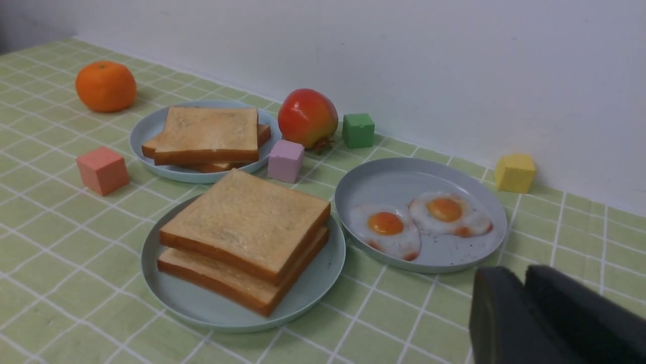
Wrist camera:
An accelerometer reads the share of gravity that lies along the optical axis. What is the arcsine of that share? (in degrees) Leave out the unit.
36
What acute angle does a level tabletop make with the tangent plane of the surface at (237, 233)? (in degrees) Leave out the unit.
1
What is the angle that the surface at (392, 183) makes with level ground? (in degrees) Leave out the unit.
3
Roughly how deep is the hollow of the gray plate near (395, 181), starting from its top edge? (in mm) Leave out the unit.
15
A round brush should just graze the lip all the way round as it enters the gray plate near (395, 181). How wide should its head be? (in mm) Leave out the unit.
173
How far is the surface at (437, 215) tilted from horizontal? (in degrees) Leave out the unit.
9
